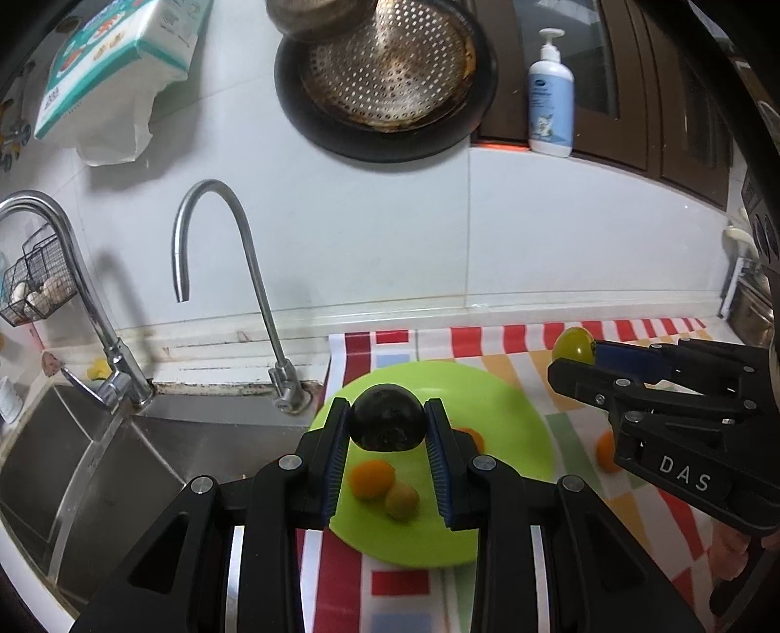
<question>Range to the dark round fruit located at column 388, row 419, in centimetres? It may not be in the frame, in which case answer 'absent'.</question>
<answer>10.5 centimetres</answer>
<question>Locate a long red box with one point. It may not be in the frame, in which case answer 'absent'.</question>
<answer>absent</answer>
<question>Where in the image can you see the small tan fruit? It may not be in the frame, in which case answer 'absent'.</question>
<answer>column 402, row 502</answer>
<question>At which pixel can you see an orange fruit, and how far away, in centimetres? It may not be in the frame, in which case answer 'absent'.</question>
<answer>column 607, row 451, 19.9 centimetres</answer>
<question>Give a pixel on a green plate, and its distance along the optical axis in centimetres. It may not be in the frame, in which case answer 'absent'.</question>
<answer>column 507, row 419, 26.3 centimetres</answer>
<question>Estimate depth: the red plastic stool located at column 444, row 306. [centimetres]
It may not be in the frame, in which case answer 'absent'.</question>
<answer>absent</answer>
